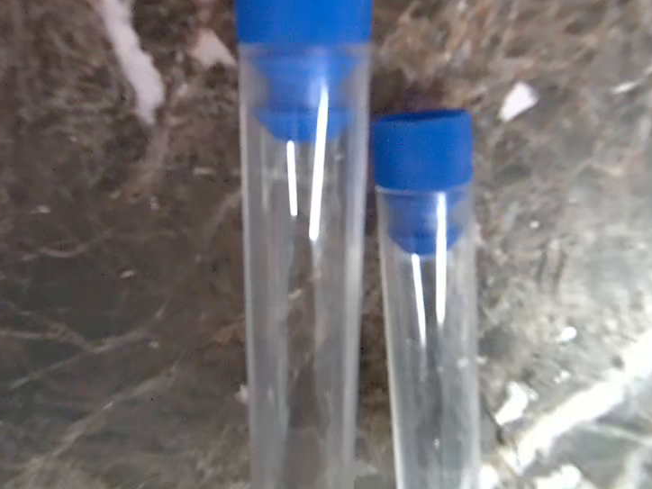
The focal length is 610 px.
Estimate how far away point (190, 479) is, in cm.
12.5
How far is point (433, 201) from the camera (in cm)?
9.5
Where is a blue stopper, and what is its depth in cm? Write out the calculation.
Pixel: (425, 141)
Endpoints: (421, 111), (427, 254)
Size in pixels = √((427 - 421)² + (254 - 111)²) = 143 px
Actual size ≈ 2.2 cm
Distance = focal length × actual size / size in pixels = 610 × 2.2 / 143 = 9.4 cm
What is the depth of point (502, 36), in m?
0.10
